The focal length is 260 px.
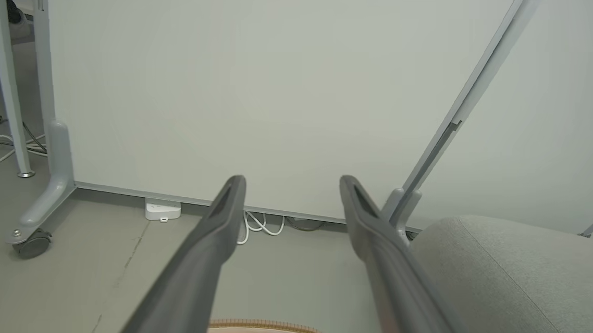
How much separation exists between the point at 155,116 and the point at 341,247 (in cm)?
67.8

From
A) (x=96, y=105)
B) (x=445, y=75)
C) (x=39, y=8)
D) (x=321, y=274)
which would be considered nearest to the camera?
(x=39, y=8)

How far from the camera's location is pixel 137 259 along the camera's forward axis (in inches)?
23.88

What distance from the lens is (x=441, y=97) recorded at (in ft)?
2.222

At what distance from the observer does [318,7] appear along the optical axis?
0.524m

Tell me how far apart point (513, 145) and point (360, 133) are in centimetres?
55.1

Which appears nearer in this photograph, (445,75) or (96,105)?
(96,105)

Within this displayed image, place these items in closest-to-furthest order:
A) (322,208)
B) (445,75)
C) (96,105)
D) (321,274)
1. (96,105)
2. (445,75)
3. (321,274)
4. (322,208)

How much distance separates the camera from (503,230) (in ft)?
1.764

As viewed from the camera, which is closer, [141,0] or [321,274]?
[141,0]

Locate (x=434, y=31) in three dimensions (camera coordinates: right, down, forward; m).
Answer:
(0.326, -0.321, 0.583)

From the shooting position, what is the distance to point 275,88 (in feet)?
1.966

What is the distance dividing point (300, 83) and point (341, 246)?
1.835 ft

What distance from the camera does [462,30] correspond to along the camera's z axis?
1.939 ft

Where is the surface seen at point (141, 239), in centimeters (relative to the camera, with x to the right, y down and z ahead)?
(-39.9, 19.0, 65.6)

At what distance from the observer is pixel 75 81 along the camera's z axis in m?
0.529

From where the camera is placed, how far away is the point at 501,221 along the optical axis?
596mm

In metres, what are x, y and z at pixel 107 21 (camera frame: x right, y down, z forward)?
(-0.368, -0.284, 0.481)

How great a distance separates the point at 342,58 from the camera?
58.6 cm

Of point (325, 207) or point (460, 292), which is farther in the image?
point (325, 207)

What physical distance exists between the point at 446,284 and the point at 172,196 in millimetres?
704

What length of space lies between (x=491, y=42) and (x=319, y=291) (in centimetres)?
79.1

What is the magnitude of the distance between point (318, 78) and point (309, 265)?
0.526 meters
